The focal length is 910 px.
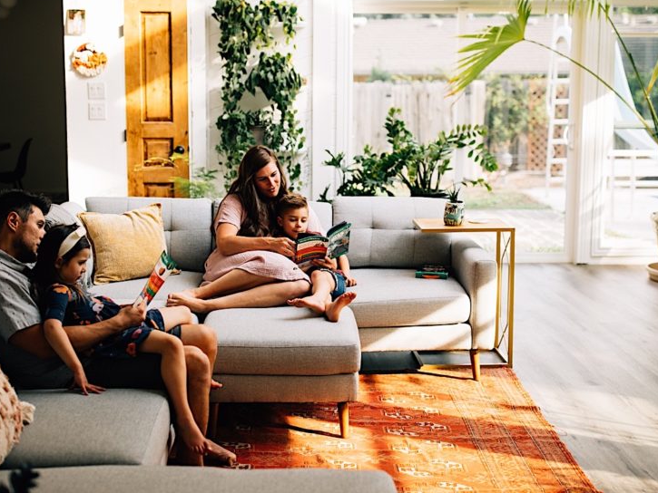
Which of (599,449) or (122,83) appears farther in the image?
(122,83)

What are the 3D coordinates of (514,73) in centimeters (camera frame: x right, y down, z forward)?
(150, -140, 736)

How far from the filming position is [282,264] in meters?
4.05

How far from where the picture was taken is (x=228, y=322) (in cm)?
364

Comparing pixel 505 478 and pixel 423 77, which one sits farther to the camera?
pixel 423 77

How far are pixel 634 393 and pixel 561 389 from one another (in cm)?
32

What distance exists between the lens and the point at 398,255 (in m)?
4.74

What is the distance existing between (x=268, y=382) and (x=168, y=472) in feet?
4.15

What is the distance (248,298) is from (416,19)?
3906 millimetres

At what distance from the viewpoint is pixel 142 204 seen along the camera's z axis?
462cm

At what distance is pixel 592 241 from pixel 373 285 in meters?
3.38

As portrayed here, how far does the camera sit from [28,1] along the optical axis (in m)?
11.0

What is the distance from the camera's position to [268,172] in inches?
169

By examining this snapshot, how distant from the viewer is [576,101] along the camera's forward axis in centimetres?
709

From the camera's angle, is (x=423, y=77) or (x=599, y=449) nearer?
(x=599, y=449)

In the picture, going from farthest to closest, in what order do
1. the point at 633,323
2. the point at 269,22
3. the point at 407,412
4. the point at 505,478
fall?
the point at 269,22, the point at 633,323, the point at 407,412, the point at 505,478

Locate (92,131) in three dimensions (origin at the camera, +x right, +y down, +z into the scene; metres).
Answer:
(-1.75, -0.85, 6.74)

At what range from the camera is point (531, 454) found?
134 inches

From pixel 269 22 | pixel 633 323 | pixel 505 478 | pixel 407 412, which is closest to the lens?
pixel 505 478

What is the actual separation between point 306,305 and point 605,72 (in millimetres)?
4192

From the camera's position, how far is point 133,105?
6.68 metres

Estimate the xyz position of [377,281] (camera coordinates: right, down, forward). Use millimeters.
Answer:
(234, 170, 4429)

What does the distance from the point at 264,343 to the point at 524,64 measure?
15.2 ft
